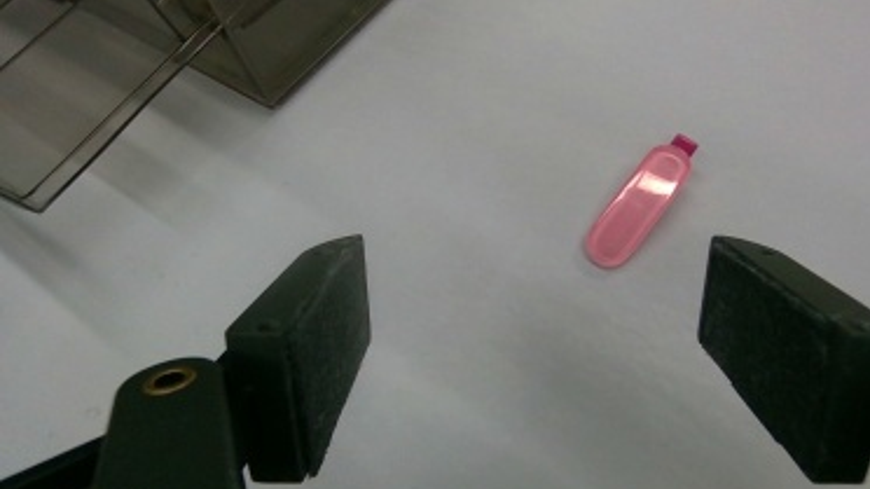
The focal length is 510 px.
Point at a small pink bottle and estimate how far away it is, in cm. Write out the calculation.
Pixel: (634, 211)
Edges: (624, 187), (660, 214)
Span in pixels = √((660 - 624)² + (214 - 187)²) = 45 px
Physical span ≈ 1.4 cm
Distance = focal length · physical span / span in pixels = 510 · 1.4 / 45 = 15.9 cm
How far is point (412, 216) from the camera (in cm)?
17.0
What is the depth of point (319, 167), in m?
0.18
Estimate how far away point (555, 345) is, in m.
0.15
